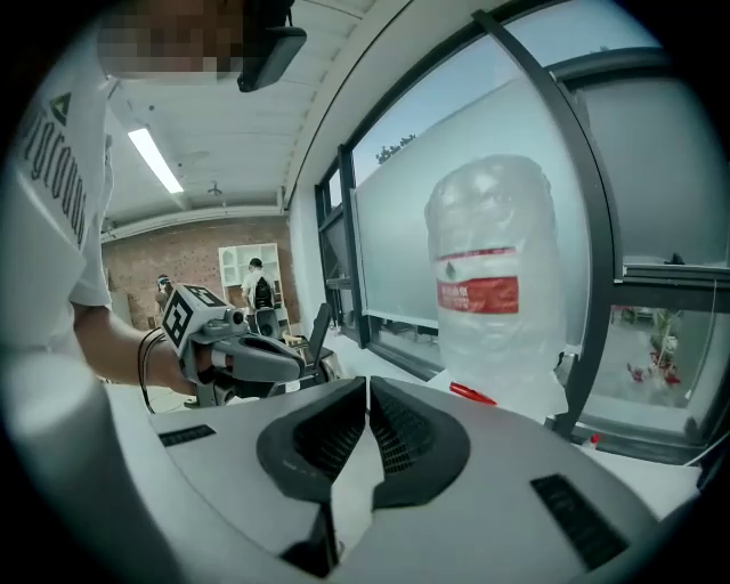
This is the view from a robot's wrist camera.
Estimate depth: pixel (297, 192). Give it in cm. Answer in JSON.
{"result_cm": 233.1}
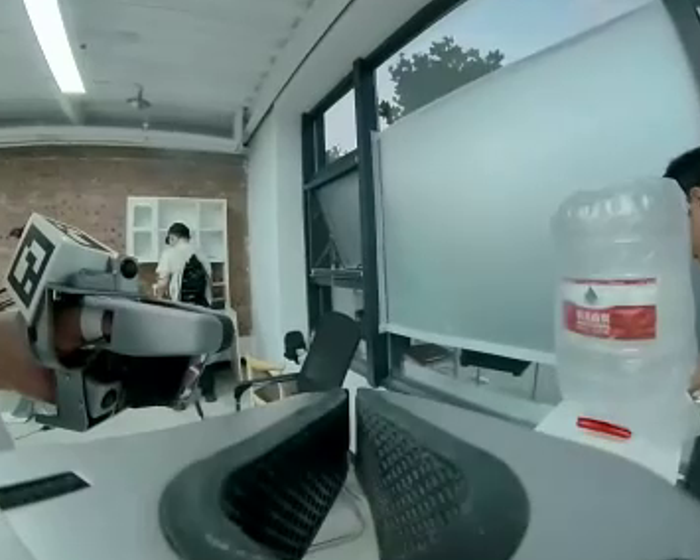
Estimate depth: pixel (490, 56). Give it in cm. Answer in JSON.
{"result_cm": 105.7}
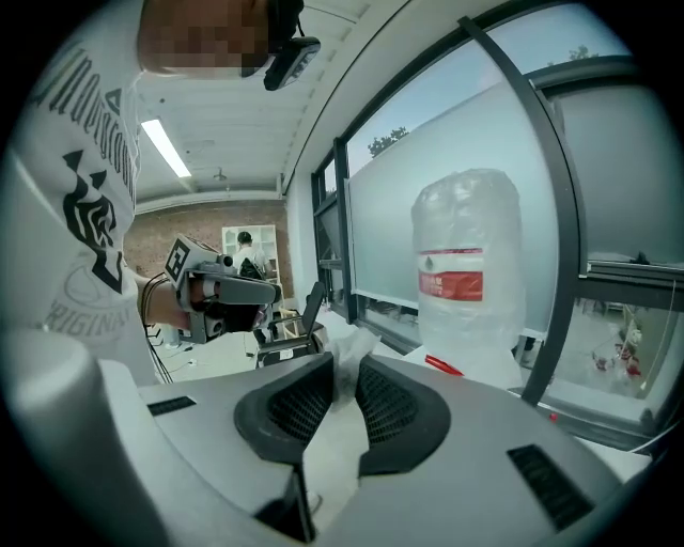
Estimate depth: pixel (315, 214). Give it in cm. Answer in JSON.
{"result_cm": 242.2}
